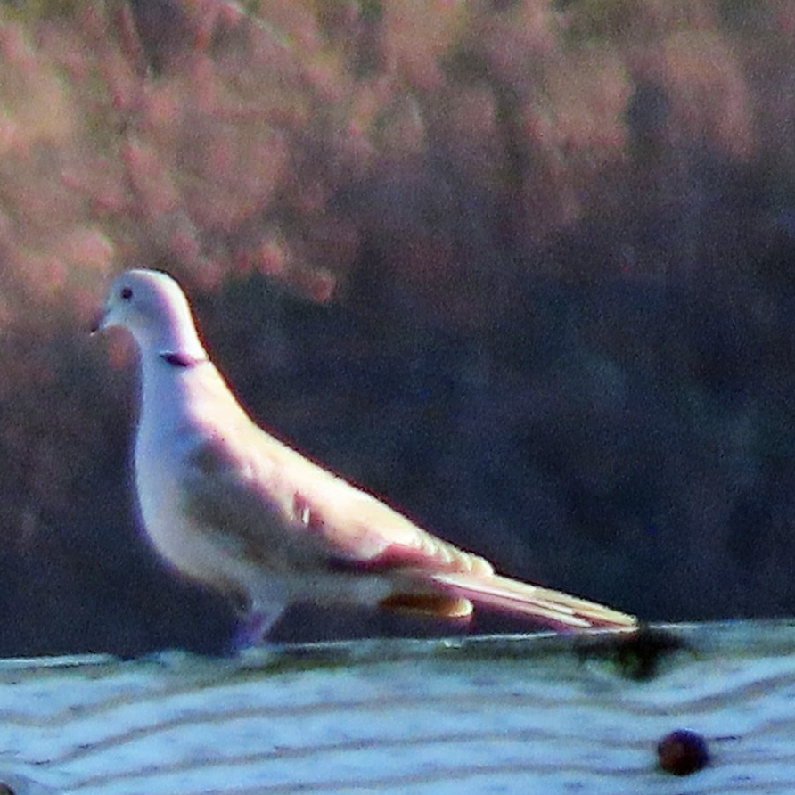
[INFO] camera range to the dove: 1.62 m
[INFO] range to pixel (719,686): 1.25 m
[INFO] camera depth of pixel (327,584): 1.58 m
